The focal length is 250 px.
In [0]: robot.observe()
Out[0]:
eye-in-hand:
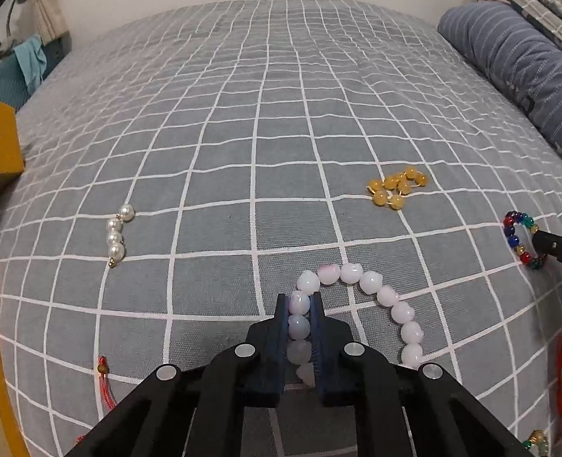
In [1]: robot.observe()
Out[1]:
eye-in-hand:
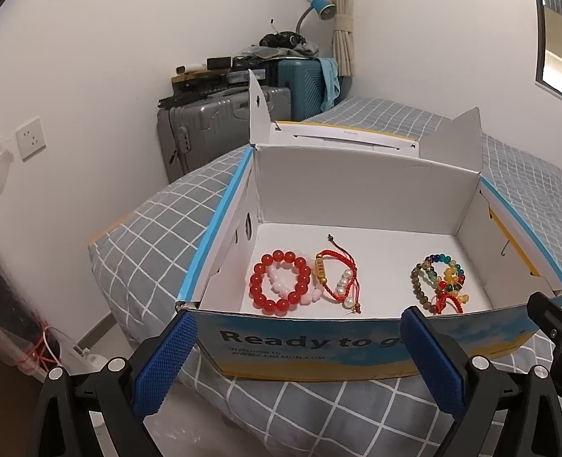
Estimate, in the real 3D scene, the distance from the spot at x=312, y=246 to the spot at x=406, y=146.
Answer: 37.2 cm
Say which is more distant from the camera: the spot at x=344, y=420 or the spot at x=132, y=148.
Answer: the spot at x=132, y=148
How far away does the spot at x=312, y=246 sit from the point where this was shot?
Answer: 33.2 cm
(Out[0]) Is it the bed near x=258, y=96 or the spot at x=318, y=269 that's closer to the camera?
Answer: the spot at x=318, y=269
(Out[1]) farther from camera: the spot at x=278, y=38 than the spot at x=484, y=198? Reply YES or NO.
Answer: YES
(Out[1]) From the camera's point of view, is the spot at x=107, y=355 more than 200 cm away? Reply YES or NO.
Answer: NO
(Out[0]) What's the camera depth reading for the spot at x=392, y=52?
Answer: 43.5 cm
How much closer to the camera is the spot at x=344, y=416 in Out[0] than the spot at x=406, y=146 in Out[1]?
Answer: 41.9 cm
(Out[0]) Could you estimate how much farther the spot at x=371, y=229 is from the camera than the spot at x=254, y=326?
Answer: 5.6 cm
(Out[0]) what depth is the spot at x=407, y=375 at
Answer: 6.4 cm
